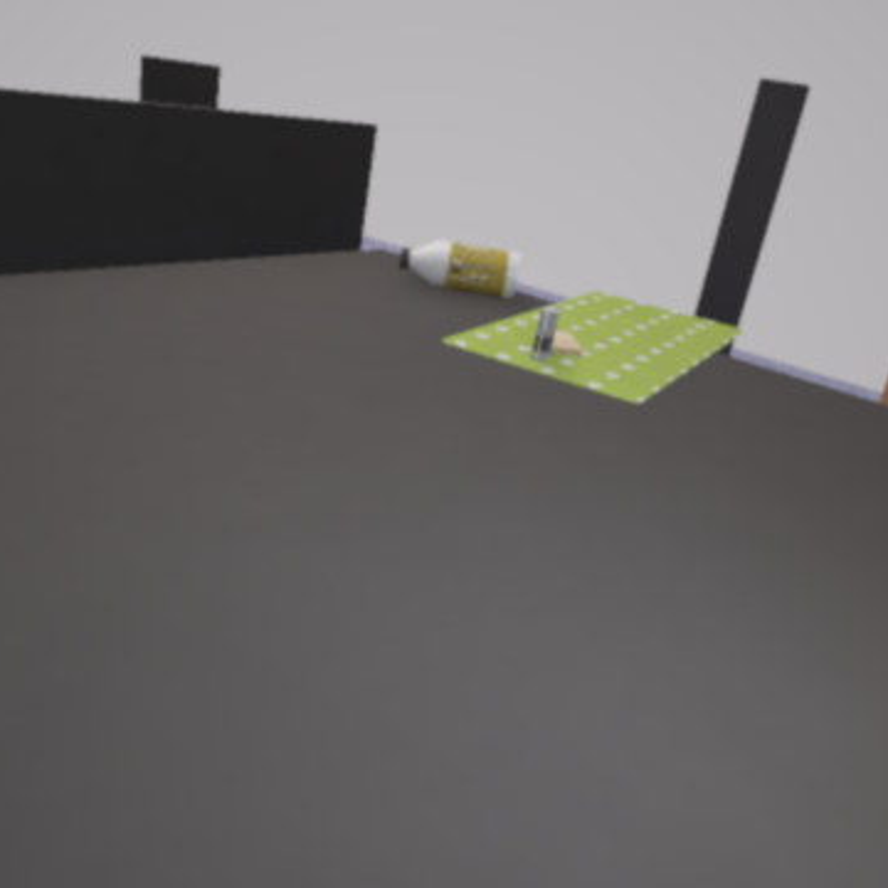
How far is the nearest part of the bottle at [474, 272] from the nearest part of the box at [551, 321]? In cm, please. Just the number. 23.5
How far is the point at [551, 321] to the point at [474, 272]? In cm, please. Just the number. 28.2
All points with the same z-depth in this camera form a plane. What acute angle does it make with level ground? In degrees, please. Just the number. 68
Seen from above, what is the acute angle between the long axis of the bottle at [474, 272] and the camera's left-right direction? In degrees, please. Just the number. 1
